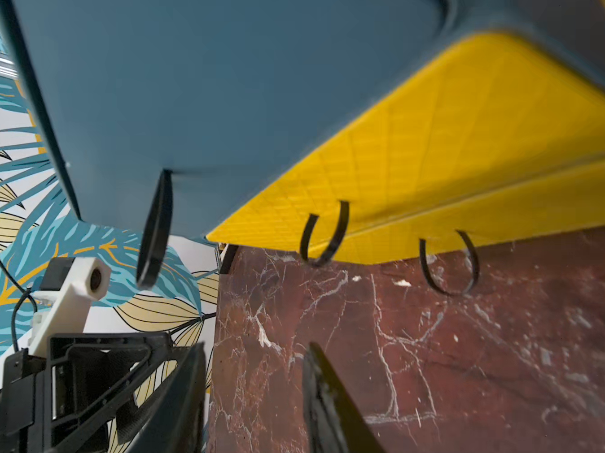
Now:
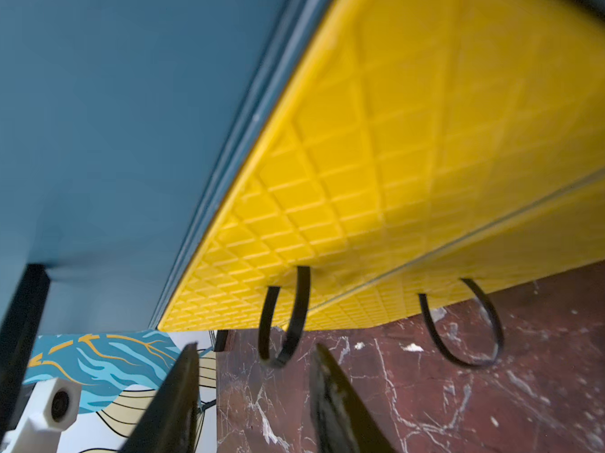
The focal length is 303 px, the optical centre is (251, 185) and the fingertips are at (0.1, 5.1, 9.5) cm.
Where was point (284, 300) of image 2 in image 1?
[320, 226]
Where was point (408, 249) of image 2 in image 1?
[426, 199]
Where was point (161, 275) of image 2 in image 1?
[245, 191]
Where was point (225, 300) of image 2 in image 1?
[272, 220]
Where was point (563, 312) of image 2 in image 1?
[529, 266]
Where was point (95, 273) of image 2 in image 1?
[205, 183]
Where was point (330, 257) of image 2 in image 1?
[367, 197]
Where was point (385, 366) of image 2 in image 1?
[376, 295]
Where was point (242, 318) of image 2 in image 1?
[275, 238]
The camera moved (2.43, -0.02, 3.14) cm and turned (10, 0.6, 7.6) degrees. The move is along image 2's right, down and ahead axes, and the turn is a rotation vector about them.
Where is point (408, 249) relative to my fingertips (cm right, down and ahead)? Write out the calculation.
Match in image 1: (426, 199)
Lens distortion: small
Without the rotation = (426, 199) rotated by (-10, -0.6, -7.6) degrees = (429, 229)
Disparity in x = 429 − 408 = 21 px
Pixels from centre = 429 − 251 = 178 px
Depth = (focal length × move right − pixels from centre × move ahead) / disparity = (303 × 2.43 − 178 × 3.14) / 21 = (736.29 − 558.92) / 21 = 177.37 / 21 = 8.4 cm
Right of the camera = (x − centre x) × depth / focal length = (408 − 251) × 8.4 / 303 = 4.4 cm
Down from the camera = (y − centre y) × depth / focal length = (249 − 185) × 8.4 / 303 = 1.8 cm
From the fingertips = (right, down, depth) − fingertips = (4.4, 1.8, 8.4) − (0.1, 5.1, 9.5) = (4.3, -3.3, -1.1) cm
Is that point where the fingertips would close? no
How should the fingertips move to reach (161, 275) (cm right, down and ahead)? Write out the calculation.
Match in image 1: (245, 191)
Lens distortion: small
Without the rotation = (245, 191) rotated by (-10, -0.6, -7.6) degrees = (246, 245)
Disparity in x = 246 − 161 = 85 px
Pixels from centre = 246 − 251 = -5 px
Depth = (focal length × move right − pixels from centre × move ahead) / disparity = (303 × 2.43 − (-5) × 3.14) / 85 = (736.29 − (-15.7)) / 85 = 751.99 / 85 = 8.8 cm
Right of the camera = (x − centre x) × depth / focal length = (161 − 251) × 8.8 / 303 = -2.6 cm
Down from the camera = (y − centre y) × depth / focal length = (275 − 185) × 8.8 / 303 = 2.6 cm
From the fingertips = (right, down, depth) − fingertips = (-2.6, 2.6, 8.8) − (0.1, 5.1, 9.5) = (-2.7, -2.5, -0.7) cm
Is that point where the fingertips would close? no
